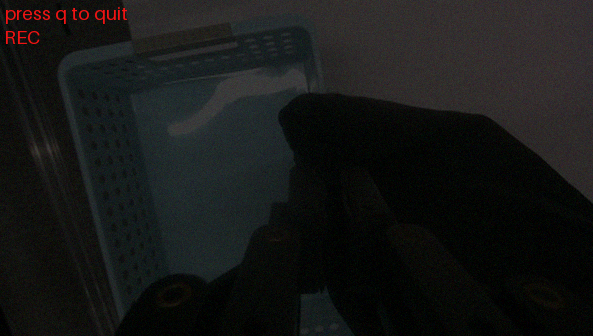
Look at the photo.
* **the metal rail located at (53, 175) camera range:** 1005 mm.
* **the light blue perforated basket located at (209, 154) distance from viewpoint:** 326 mm.
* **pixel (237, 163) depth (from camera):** 327 mm.
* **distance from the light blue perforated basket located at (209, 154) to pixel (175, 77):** 85 mm.
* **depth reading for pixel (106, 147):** 274 mm.
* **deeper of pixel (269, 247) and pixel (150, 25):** Pixel (150, 25).
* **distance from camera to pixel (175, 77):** 308 mm.
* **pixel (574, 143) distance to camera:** 335 mm.
